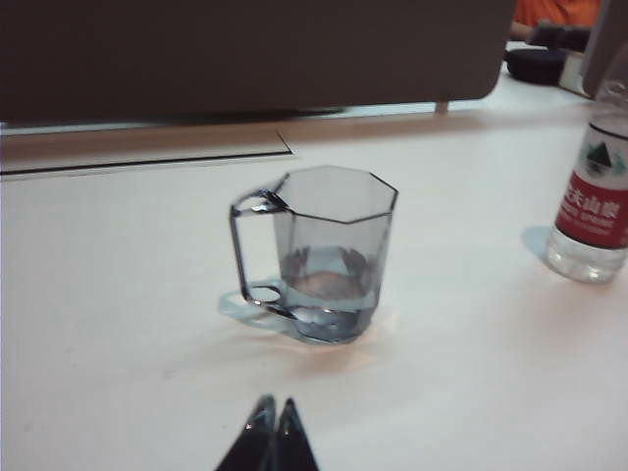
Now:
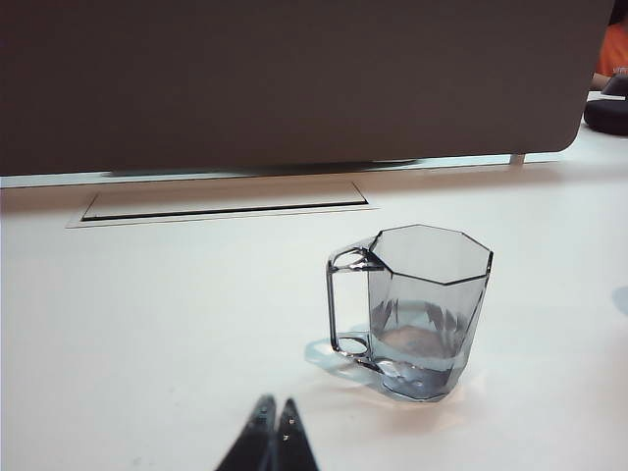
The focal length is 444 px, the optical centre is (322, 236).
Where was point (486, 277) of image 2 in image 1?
[389, 214]
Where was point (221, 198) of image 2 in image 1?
[133, 150]
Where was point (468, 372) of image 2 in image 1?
[382, 312]
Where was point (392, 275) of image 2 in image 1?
[295, 216]
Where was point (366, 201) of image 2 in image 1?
[290, 151]
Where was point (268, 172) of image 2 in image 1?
[187, 122]
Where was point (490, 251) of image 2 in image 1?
[395, 190]
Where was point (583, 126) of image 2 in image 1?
[506, 74]
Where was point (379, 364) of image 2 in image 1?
[292, 311]
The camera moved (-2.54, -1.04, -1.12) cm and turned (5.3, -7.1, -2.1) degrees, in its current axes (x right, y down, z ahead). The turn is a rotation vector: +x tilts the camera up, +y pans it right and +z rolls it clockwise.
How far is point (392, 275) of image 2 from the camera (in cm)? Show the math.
Match in image 1: (295, 216)
Lens distortion: small
Without the rotation = (295, 216) rotated by (-5.3, 7.1, 2.1) degrees = (350, 257)
Disparity in x = 350 - 392 = -42 px
Pixels from centre = 350 - 322 = 28 px
Depth = (focal length * move right - pixels from centre * move ahead) / disparity = (444 * (-2.54) - 28 * (-1.12)) / (-42) = (-1127.76 - (-31.36)) / (-42) = -1096.4 / (-42) = 26.1 cm
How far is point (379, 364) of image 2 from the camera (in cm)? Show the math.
Match in image 1: (292, 311)
Lens distortion: small
Without the rotation = (292, 311) rotated by (-5.3, 7.1, 2.1) degrees = (344, 354)
Disparity in x = 344 - 379 = -35 px
Pixels from centre = 344 - 322 = 22 px
Depth = (focal length * move right - pixels from centre * move ahead) / disparity = (444 * (-2.54) - 22 * (-1.12)) / (-35) = (-1127.76 - (-24.64)) / (-35) = -1103.12 / (-35) = 31.5 cm
